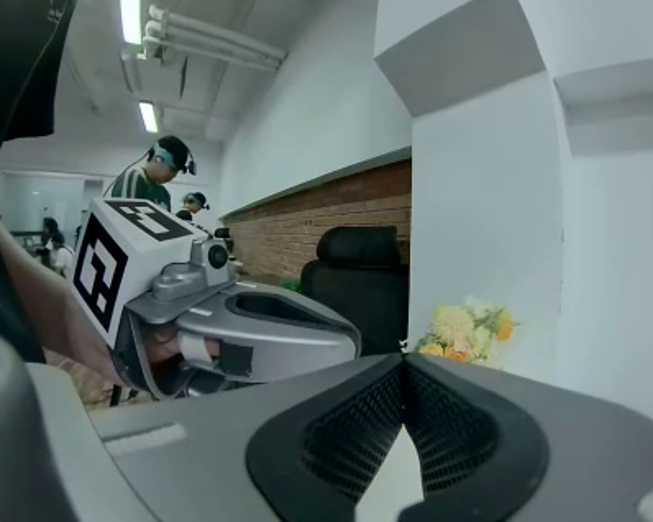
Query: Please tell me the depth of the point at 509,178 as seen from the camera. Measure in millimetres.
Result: 408mm
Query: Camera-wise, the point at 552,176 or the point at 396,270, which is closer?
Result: The point at 552,176
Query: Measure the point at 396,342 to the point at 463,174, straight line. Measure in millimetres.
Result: 591mm
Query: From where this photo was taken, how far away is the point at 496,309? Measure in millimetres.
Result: 358mm
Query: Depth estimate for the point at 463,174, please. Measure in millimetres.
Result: 509mm
